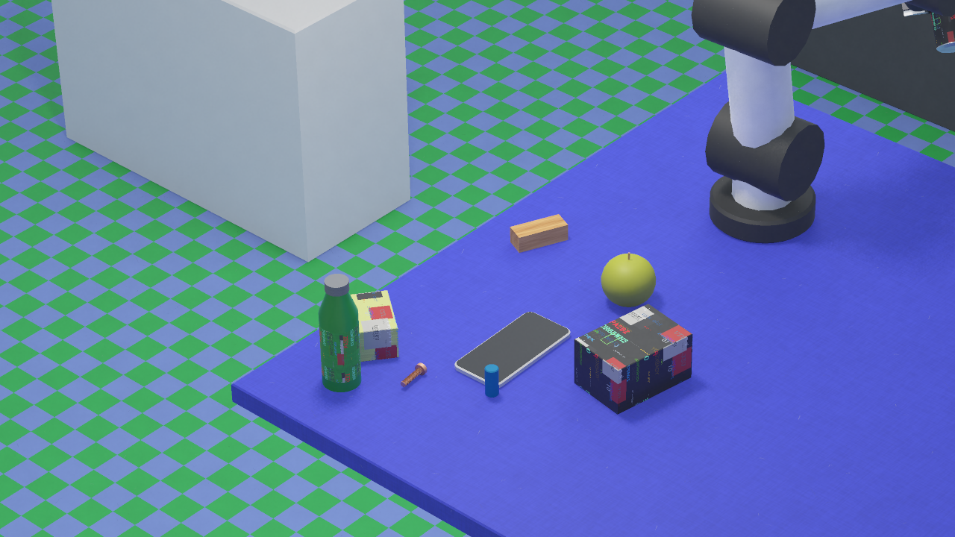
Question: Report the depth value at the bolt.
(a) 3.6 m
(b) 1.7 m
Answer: (a)

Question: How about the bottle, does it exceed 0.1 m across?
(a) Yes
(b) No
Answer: (b)

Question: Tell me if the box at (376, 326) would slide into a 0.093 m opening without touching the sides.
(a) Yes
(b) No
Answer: (a)

